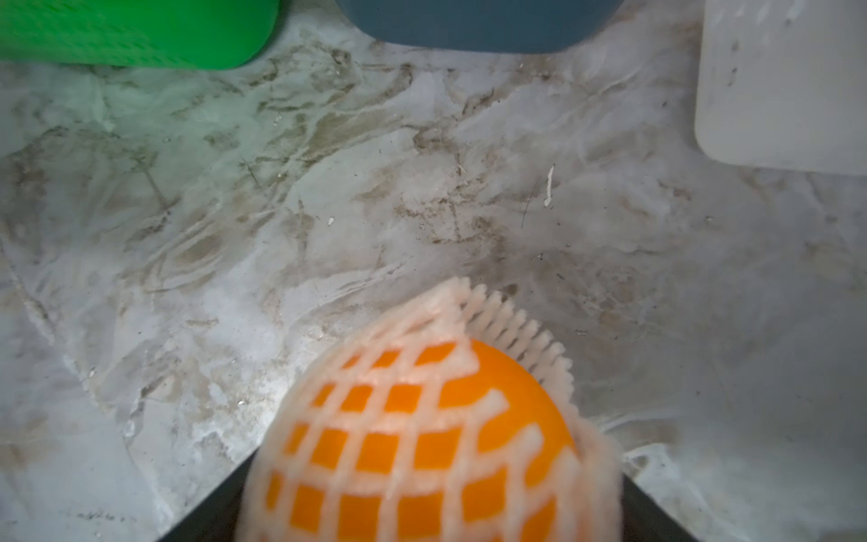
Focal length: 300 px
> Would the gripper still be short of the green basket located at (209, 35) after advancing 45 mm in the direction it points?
Yes
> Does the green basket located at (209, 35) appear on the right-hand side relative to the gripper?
No
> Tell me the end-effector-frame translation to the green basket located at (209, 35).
Left by 98 mm, up by 114 mm, forward by 100 mm
